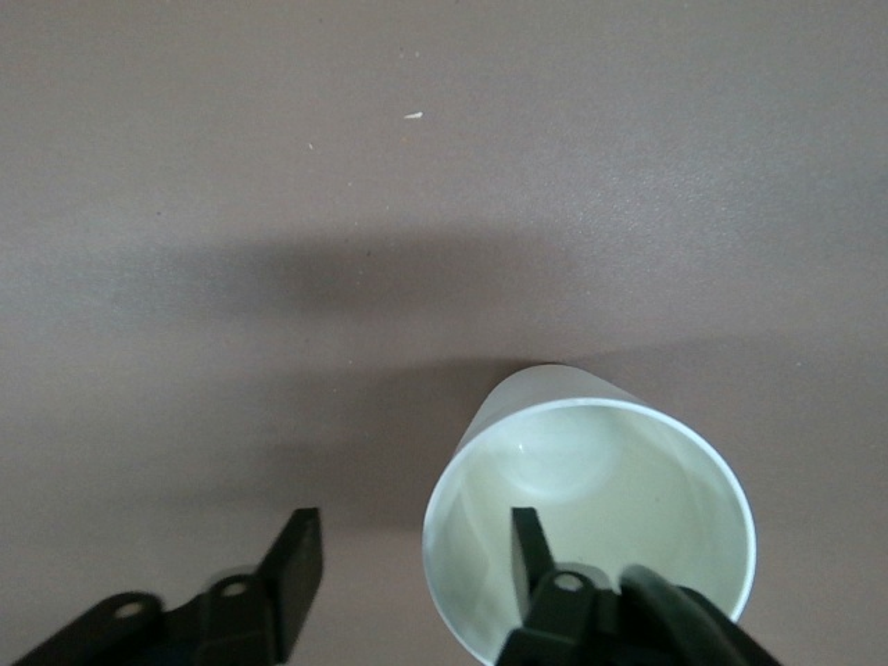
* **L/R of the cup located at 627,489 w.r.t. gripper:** Right
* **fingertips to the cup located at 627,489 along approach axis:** 1.7 cm
